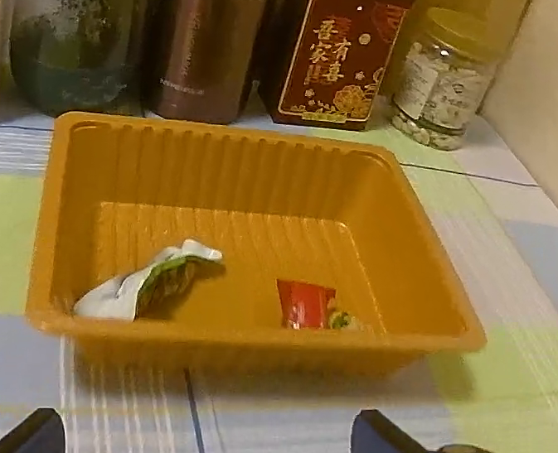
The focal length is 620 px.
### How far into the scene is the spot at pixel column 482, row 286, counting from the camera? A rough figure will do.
From the lens, the spot at pixel column 482, row 286 is about 21 inches away.

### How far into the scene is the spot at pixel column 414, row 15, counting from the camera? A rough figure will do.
From the lens, the spot at pixel column 414, row 15 is about 27 inches away.

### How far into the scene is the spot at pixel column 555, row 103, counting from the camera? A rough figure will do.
From the lens, the spot at pixel column 555, row 103 is about 27 inches away.

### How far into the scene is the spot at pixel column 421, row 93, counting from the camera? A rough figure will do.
From the lens, the spot at pixel column 421, row 93 is about 26 inches away.

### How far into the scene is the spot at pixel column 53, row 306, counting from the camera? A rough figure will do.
From the lens, the spot at pixel column 53, row 306 is about 12 inches away.

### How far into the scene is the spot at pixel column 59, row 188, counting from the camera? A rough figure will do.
From the lens, the spot at pixel column 59, row 188 is about 15 inches away.

